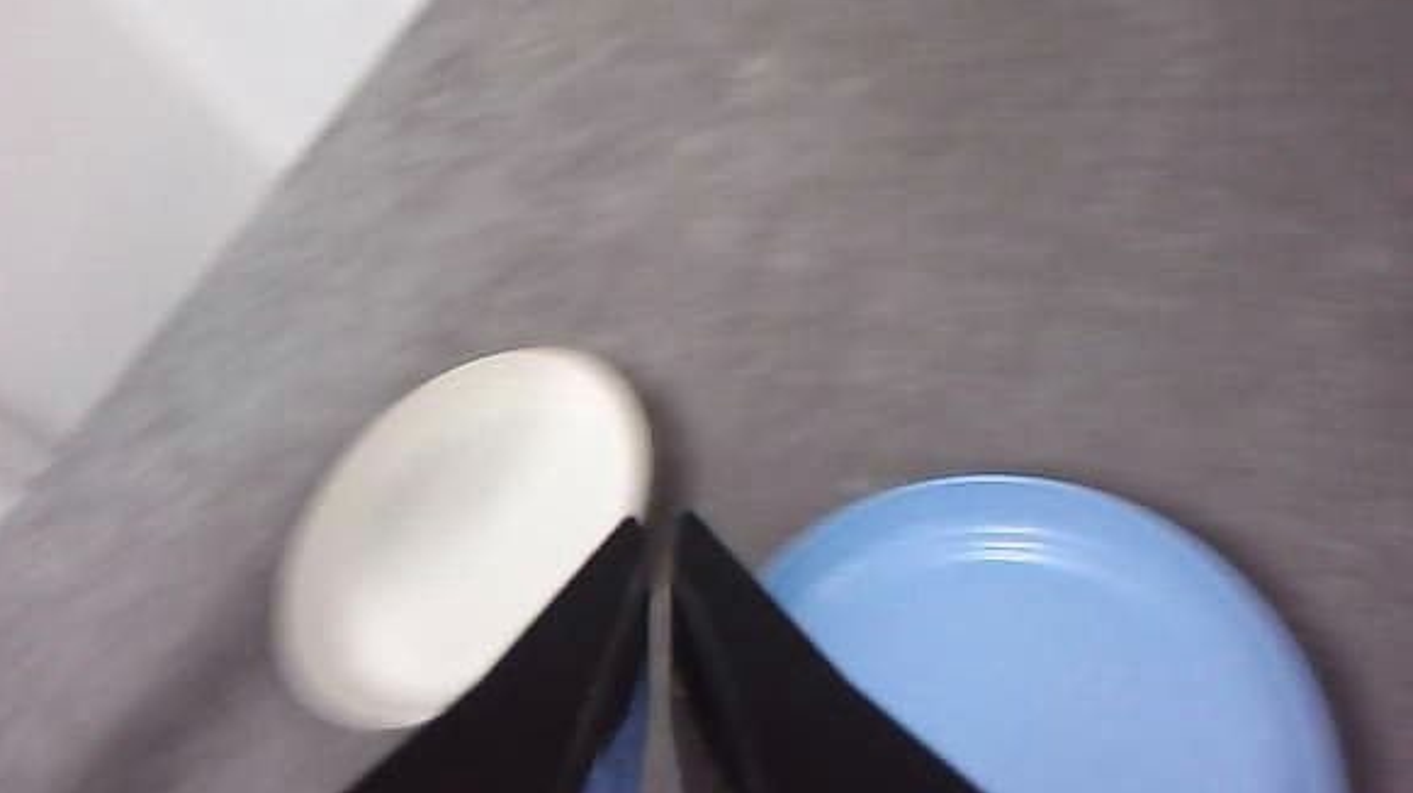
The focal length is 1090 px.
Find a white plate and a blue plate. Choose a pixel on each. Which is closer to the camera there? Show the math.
White plate: at (458, 512), depth ≈ 55.7 cm
Blue plate: at (1076, 650), depth ≈ 37.5 cm
Compare the depths: 37.5 < 55.7
Answer: blue plate
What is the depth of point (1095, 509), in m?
0.382
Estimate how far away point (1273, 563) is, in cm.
36.5
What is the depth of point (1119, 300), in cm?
45.6
